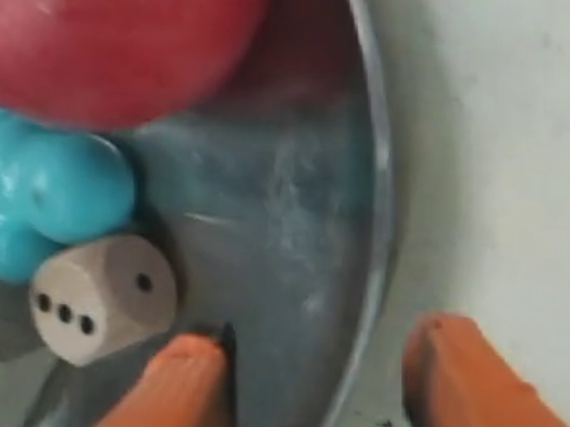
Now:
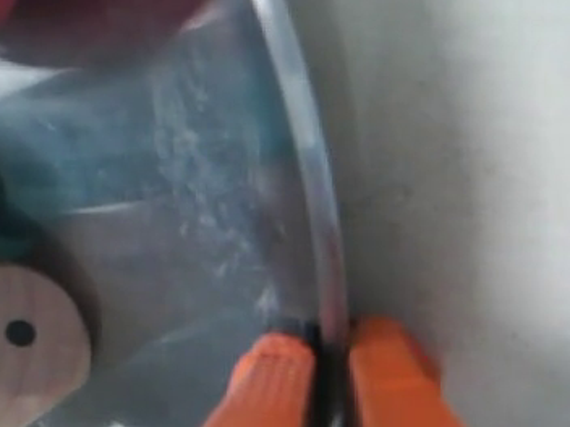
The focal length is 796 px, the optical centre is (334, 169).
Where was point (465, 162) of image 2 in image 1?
[455, 236]
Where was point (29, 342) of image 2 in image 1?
[148, 290]
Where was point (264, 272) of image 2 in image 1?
[318, 286]
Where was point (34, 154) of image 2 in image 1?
[179, 175]
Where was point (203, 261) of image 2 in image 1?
[275, 265]
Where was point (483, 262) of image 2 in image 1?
[453, 300]
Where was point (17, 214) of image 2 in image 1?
[152, 211]
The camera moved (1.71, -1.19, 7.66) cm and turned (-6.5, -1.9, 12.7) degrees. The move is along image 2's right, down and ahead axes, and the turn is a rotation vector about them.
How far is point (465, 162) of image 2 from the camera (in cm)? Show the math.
In image 1: (455, 236)
Lens distortion: small
Without the rotation = (455, 236) rotated by (6.5, 1.9, -12.7) degrees = (484, 115)
Shift in y = 115 - 162 = -47 px
Pixels from centre = 115 - 169 = -54 px
Depth = (focal length · move down - pixels from centre · move ahead) / shift = (796 · (-1.19) - (-54) · 7.66) / (-47) = (-947.24 - (-413.64)) / (-47) = -533.6 / (-47) = 11.4 cm
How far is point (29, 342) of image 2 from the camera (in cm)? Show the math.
In image 1: (148, 290)
Lens distortion: small
Without the rotation = (148, 290) rotated by (6.5, 1.9, -12.7) degrees = (198, 233)
Shift in x = 198 - 29 = 169 px
Pixels from centre = 198 - 334 = -136 px
Depth = (focal length · move right - pixels from centre · move ahead) / shift = (796 · 1.71 - (-136) · 7.66) / 169 = (1361.16 - (-1041.76)) / 169 = 2402.92 / 169 = 14.2 cm
